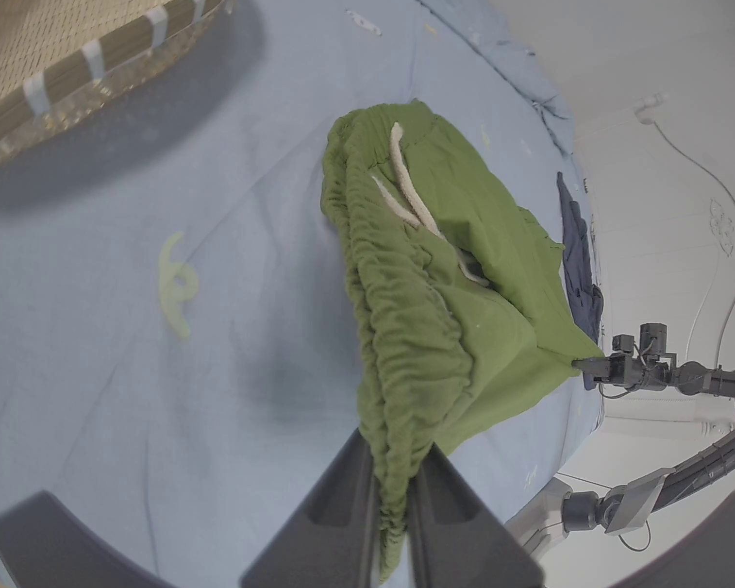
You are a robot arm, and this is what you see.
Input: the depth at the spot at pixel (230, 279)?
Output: Maybe 5.2 inches.
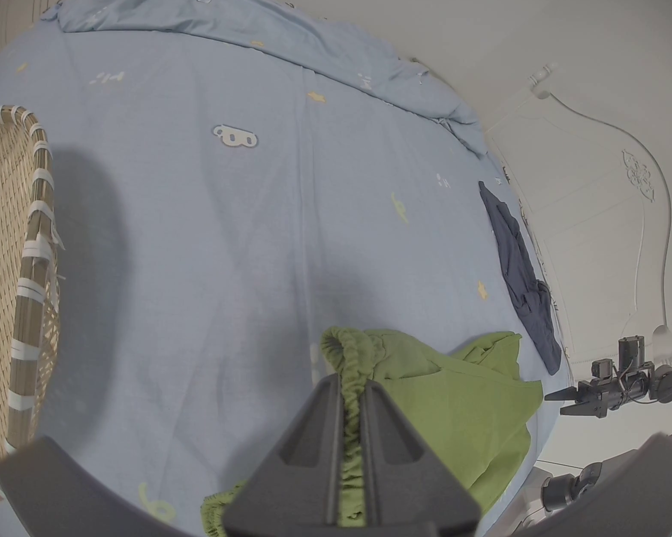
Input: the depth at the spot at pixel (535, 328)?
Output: Maybe 16.5 inches.
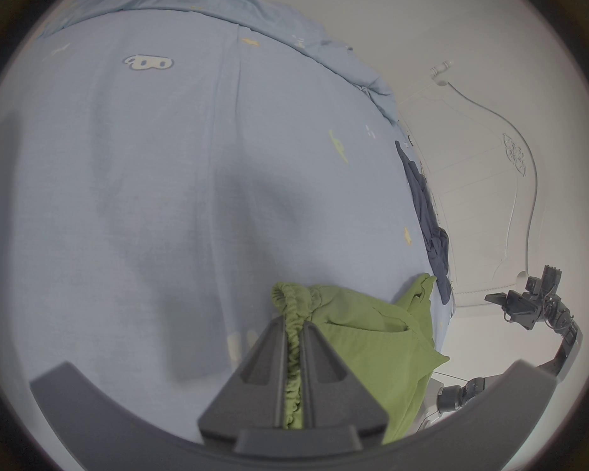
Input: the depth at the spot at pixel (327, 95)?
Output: Maybe 9.4 inches.
